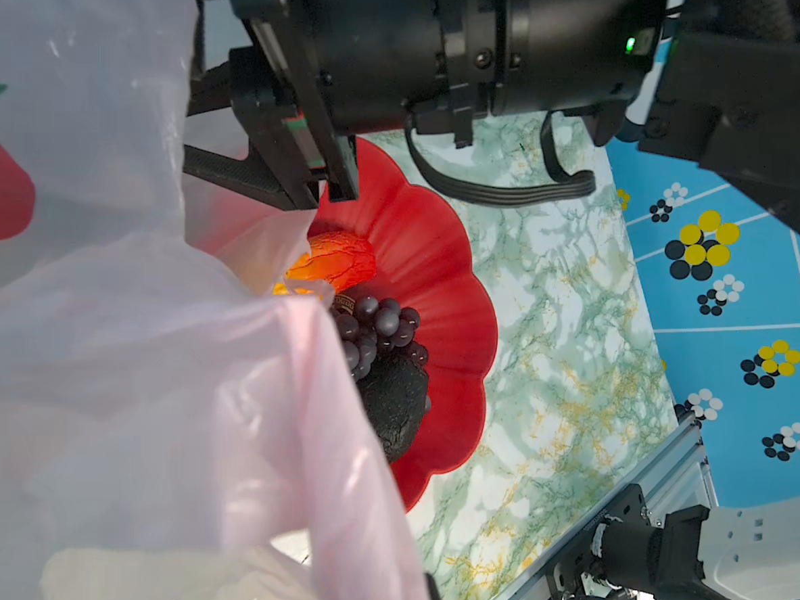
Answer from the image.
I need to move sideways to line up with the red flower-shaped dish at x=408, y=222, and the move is 0.3 inches right.
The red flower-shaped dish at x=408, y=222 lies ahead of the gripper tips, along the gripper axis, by 12.3 inches.
